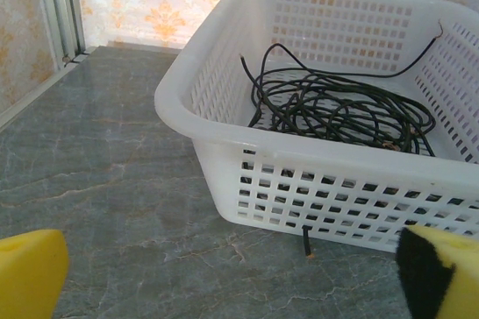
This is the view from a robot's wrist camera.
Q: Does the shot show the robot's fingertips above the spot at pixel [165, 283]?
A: Yes.
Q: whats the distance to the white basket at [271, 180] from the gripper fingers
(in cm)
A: 9.4 centimetres from the fingertips.
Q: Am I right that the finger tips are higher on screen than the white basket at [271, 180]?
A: No.
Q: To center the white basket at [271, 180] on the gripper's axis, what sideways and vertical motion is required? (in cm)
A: You'd move 2.2 centimetres to the right and 3.9 centimetres down.
